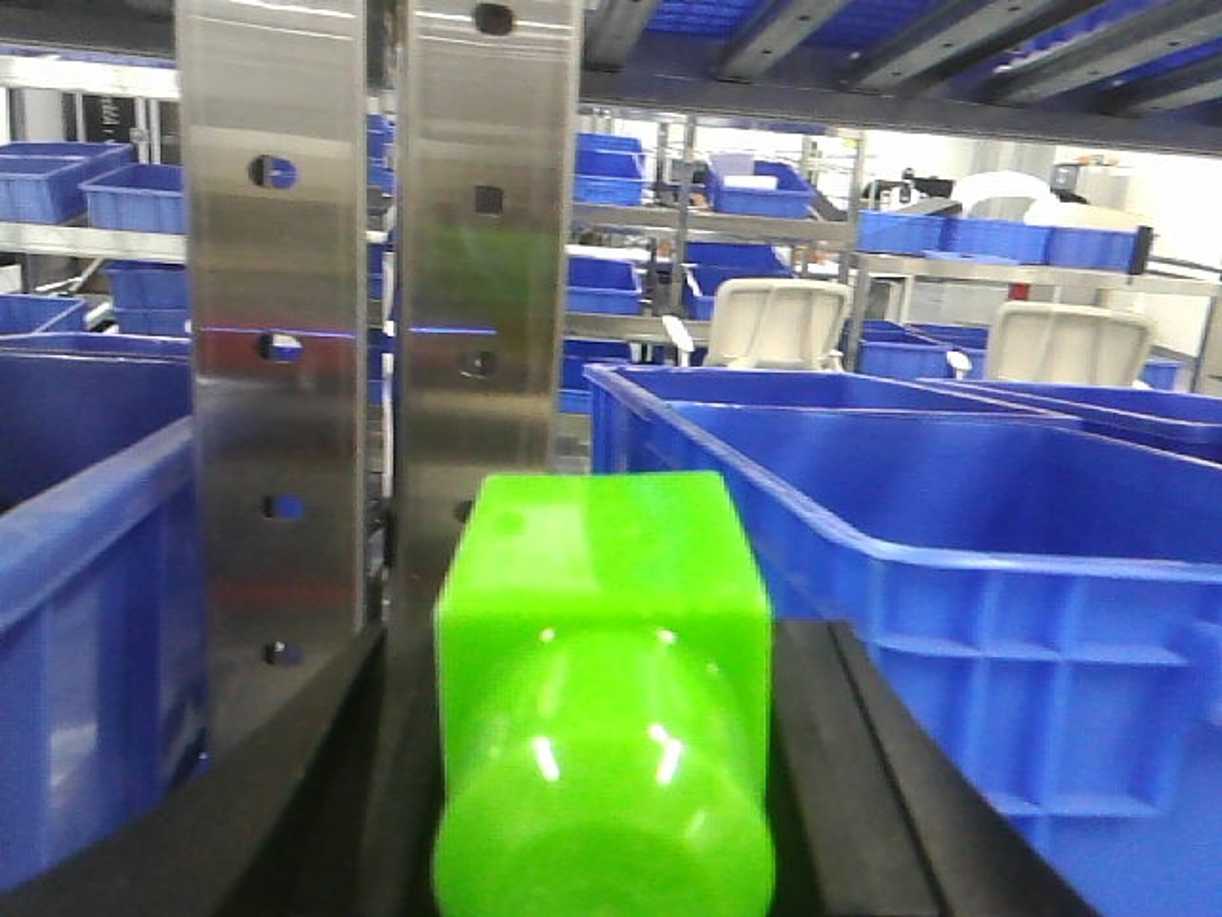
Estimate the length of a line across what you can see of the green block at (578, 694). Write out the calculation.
Real size ≈ 3.2 cm
Edges: (440, 694), (770, 694)
Apparent size = 770 − 440 = 330 px
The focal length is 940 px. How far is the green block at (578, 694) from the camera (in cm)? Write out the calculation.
Distance from the camera = focal length × real size ÷ apparent size = 940 × 3.2 ÷ 330 = 9.1 cm
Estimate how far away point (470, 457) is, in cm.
27.4
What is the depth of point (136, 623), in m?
0.28
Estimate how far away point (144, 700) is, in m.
0.29
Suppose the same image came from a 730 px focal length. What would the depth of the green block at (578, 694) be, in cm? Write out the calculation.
Distance from the camera = focal length × real size ÷ apparent size = 730 × 3.2 ÷ 330 = 7.1 cm
